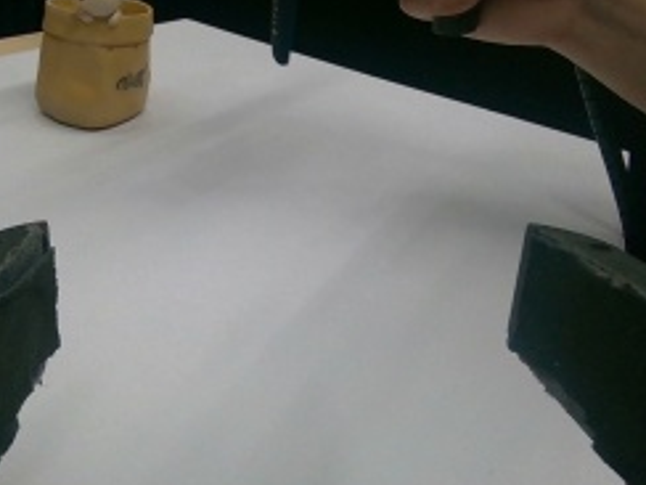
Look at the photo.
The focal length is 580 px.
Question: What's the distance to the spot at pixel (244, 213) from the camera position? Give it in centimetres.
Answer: 33.9

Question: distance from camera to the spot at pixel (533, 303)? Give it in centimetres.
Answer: 10.2

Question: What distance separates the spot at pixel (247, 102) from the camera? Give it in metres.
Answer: 0.489

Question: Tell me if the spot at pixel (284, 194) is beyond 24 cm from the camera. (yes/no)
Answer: yes

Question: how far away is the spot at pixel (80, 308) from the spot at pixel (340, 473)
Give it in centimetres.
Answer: 12.7

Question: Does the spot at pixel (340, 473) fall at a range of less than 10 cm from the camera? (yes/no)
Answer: no

